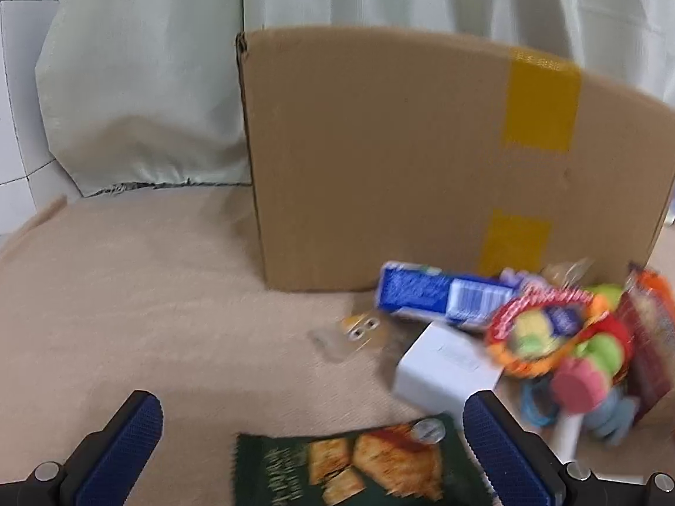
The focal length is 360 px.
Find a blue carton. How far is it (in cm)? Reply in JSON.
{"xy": [414, 291], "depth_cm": 17.4}
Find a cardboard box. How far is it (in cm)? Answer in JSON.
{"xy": [453, 153], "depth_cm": 17.8}
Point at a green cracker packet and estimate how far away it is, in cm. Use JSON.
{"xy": [355, 479], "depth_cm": 11.9}
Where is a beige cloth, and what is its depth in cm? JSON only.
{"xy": [114, 296], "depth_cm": 24.0}
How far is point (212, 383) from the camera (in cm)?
17.9
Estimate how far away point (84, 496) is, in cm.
5.7
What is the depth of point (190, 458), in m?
0.143
